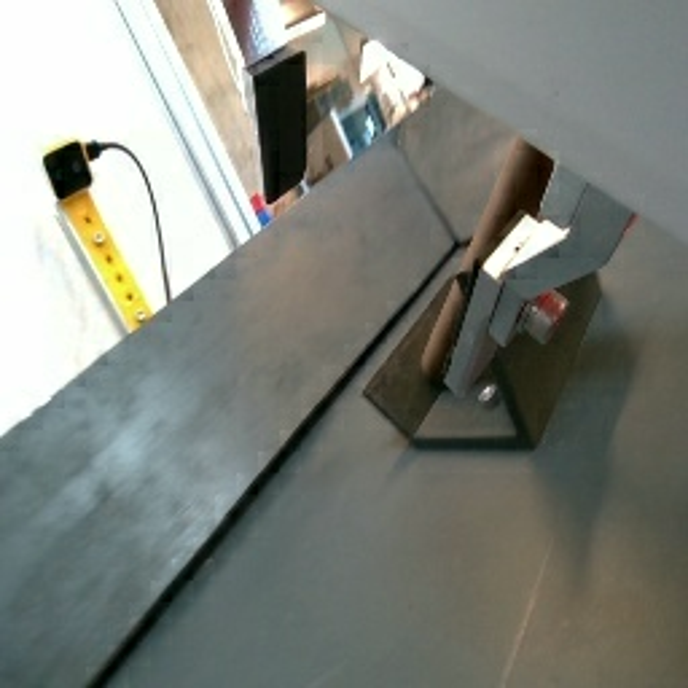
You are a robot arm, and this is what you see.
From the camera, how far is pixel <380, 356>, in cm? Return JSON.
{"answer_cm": 42.5}
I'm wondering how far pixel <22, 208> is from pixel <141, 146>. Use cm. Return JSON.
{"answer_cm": 14.9}
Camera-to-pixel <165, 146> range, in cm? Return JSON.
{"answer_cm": 56.9}
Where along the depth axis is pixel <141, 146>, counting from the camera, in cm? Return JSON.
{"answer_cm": 55.3}
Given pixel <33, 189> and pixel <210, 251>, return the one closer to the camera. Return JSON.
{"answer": "pixel <33, 189>"}
